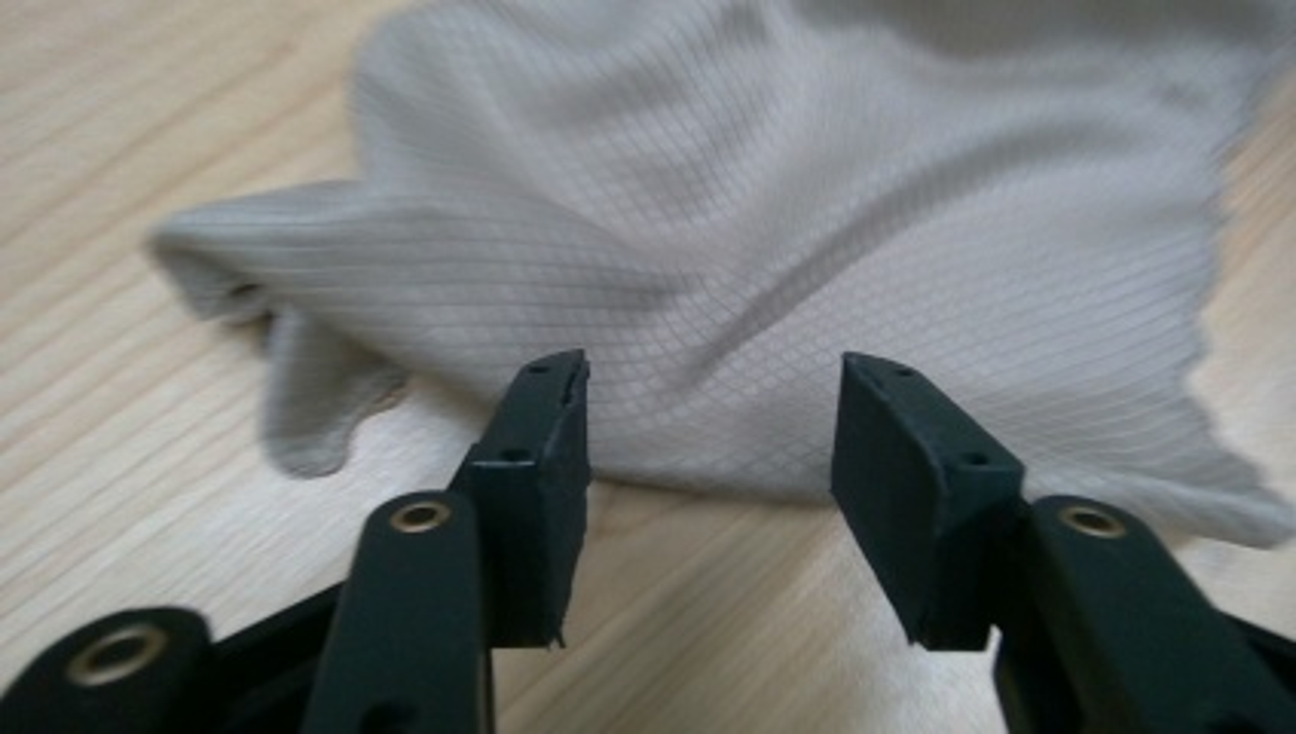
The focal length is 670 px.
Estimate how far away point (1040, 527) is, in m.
0.064
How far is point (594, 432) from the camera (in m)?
0.101
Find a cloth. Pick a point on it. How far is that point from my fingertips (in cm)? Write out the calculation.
Where the fingertips would meet: pixel (704, 411), depth: about 11.4 cm
Cloth: pixel (722, 191), depth: about 13.5 cm
Forward = object depth - fingertip depth = 13.5 - 11.4 = 2.1 cm
Right of the fingertips: about 0.6 cm
Down from the fingertips: about -4.3 cm
Total distance = sqrt(forward^2 + right^2 + down^2) = sqrt(2.1^2 + 0.6^2 + (-4.3)^2) = 4.8 cm
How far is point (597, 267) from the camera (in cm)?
10.3
